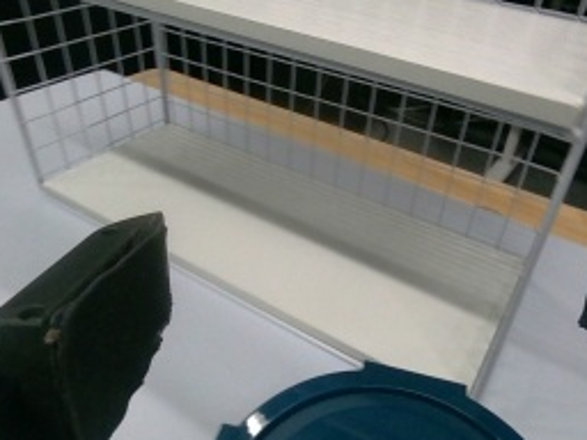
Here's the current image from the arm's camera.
Does the point at (565, 56) sit beyond the 4.4 inches mark from the camera? -> yes
The point at (510, 269) is how far from the camera (inches)? Tell me briefly. -> 14.9 inches from the camera.
If I drew a straight line from the point at (225, 338) to the point at (269, 49), how long would it be (inches)? Tell me briefly. -> Just about 7.5 inches.
Depth check: which is nearer the camera, the point at (312, 257) or the point at (276, 163)? Tell me briefly. -> The point at (312, 257), I think.
Kindly provide the distance between the point at (510, 269) and the point at (565, 56). Measure in inches. Tell me briefly. -> Looks like 7.8 inches.
